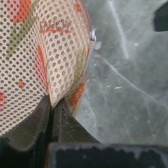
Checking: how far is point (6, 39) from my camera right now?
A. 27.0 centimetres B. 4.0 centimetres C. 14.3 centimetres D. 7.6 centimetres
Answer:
C
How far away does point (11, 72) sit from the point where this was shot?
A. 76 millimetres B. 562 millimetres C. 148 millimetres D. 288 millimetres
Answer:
C
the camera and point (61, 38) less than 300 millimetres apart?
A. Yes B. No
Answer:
A
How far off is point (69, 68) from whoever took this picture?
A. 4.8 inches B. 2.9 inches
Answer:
A
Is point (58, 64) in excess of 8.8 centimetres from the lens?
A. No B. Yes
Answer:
B
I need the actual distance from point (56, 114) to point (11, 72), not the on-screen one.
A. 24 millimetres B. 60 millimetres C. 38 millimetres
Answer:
B
